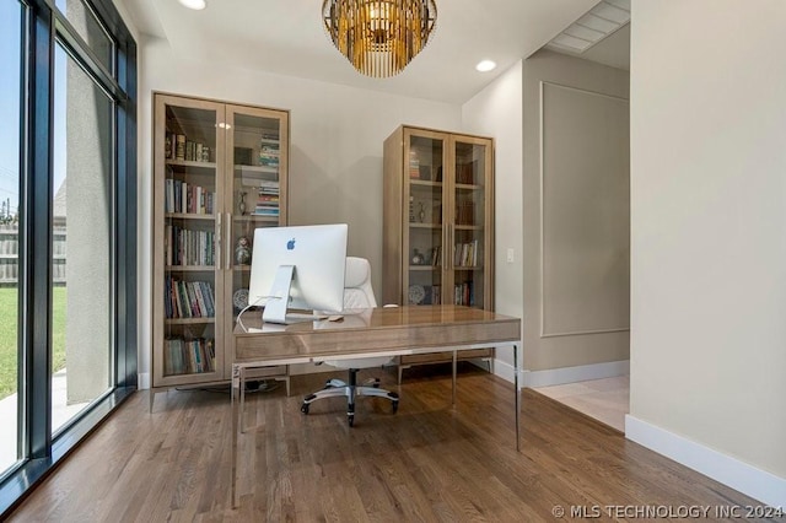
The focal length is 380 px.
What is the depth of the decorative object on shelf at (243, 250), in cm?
281.8
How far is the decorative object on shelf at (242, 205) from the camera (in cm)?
281.1
